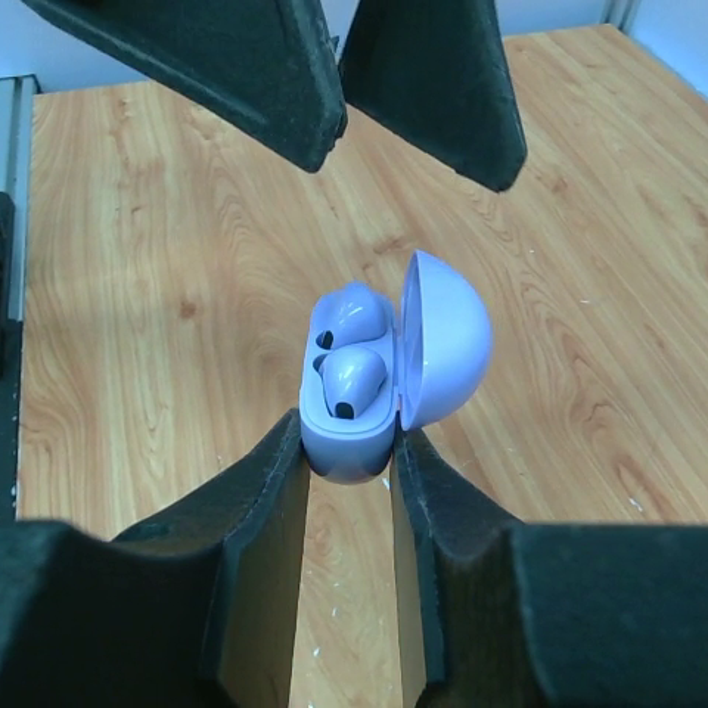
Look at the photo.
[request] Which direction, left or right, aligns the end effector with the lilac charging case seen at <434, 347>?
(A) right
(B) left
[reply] (A) right
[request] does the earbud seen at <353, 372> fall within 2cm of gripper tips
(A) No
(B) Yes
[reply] (A) No
